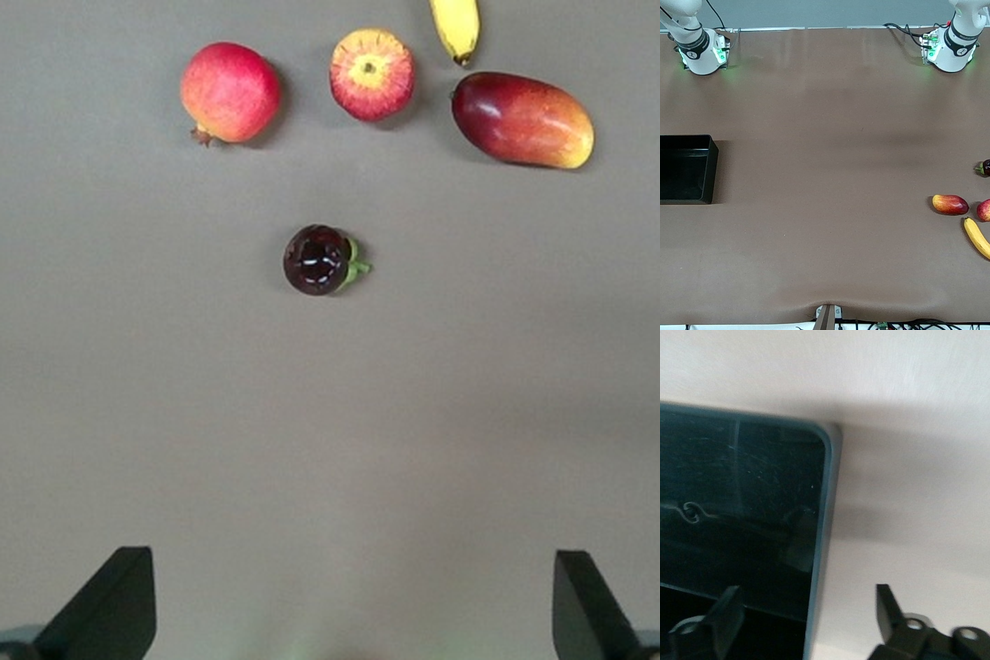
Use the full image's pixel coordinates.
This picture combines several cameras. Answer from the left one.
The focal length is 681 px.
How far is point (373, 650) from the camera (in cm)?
71.1
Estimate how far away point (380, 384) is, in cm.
65.1
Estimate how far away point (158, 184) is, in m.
0.626
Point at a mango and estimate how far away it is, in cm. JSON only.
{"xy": [526, 120], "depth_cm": 54.3}
